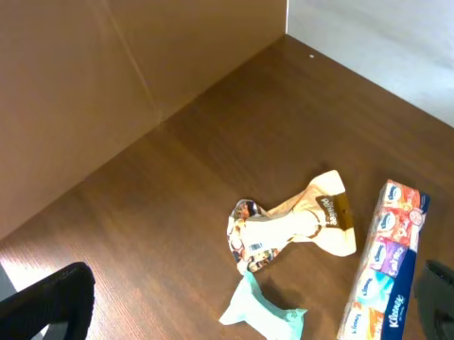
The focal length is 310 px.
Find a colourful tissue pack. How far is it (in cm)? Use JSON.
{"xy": [377, 301], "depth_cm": 43.3}
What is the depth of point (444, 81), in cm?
60.1
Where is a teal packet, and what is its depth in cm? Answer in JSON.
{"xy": [277, 322], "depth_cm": 43.1}
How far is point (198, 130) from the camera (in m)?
0.670
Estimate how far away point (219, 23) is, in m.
0.646
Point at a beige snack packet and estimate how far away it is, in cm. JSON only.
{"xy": [310, 218], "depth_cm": 51.8}
